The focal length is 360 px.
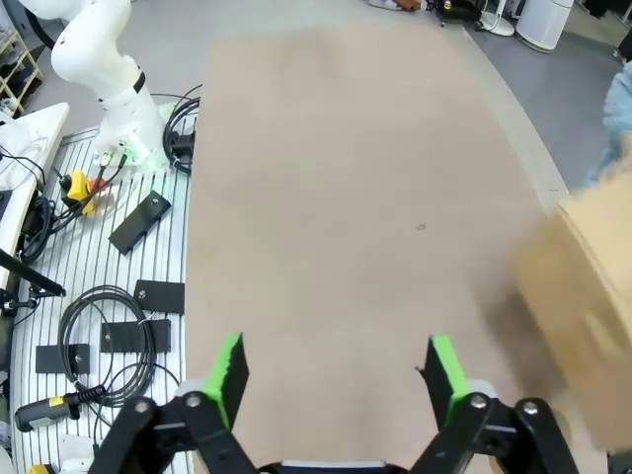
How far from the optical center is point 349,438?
1.259ft

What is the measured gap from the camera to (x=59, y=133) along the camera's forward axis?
856mm

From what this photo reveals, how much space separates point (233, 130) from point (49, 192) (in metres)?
0.568

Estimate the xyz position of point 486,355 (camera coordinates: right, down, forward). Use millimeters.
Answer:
(224, 136, 399)

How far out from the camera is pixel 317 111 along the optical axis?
620mm

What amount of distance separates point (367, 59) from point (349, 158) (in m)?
0.277

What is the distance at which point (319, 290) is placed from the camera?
47.1cm

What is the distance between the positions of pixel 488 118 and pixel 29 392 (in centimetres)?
108.4

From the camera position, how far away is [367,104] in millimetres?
611

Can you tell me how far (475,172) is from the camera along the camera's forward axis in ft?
1.692

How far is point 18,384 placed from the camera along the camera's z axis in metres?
0.569

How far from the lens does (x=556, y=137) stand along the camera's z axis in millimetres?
1502

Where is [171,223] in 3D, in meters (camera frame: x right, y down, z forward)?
(-0.286, -0.050, 0.718)

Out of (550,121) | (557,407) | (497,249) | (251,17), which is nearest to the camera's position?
(557,407)

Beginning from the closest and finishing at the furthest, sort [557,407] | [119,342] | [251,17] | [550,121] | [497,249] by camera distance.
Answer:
[557,407] < [497,249] < [119,342] < [550,121] < [251,17]

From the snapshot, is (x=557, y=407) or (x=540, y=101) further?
(x=540, y=101)

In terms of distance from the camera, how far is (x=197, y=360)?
450 mm

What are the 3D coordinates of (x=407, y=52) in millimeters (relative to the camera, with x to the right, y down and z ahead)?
(212, -413, 669)

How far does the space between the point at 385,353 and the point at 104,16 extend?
27.36 inches

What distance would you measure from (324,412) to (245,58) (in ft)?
2.385

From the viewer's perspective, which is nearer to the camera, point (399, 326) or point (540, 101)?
point (399, 326)

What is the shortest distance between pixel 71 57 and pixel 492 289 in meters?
0.745

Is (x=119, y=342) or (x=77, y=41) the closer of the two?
(x=77, y=41)
